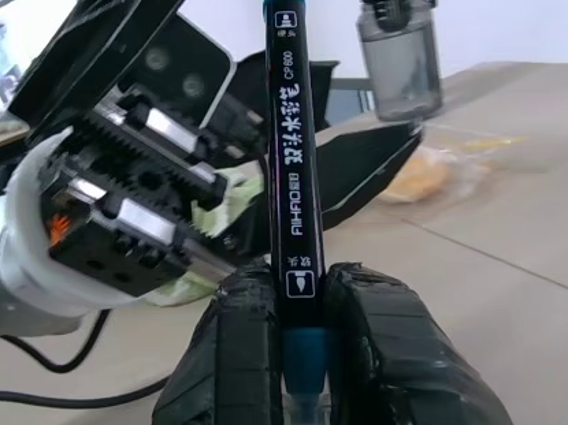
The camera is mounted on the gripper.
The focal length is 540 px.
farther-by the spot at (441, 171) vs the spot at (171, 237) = 26.8 cm
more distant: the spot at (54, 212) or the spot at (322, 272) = the spot at (54, 212)
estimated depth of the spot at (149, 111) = 16.9 cm
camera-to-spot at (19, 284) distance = 19.4 cm
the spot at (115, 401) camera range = 30.9 cm
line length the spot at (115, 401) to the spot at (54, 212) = 19.0 cm
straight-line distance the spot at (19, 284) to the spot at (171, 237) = 7.8 cm
